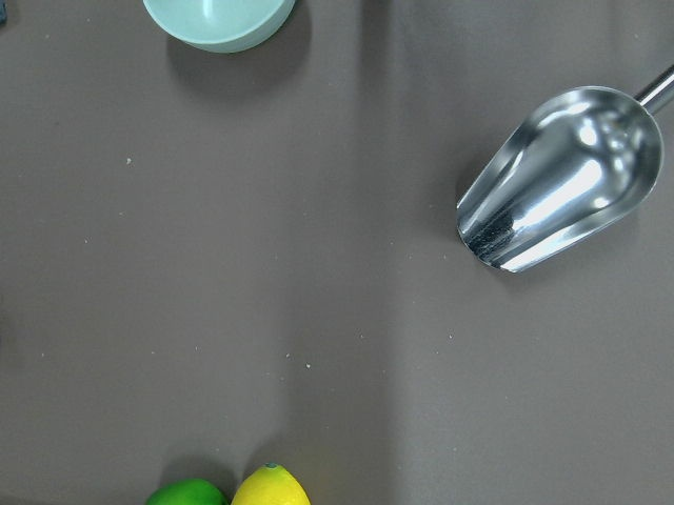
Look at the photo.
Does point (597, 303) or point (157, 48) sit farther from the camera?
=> point (157, 48)
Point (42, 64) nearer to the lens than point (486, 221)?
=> nope
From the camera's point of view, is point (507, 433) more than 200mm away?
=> yep
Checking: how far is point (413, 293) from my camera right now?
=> 393mm
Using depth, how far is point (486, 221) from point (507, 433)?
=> 164mm
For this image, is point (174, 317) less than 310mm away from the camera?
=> nope
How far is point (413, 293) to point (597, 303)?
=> 138mm
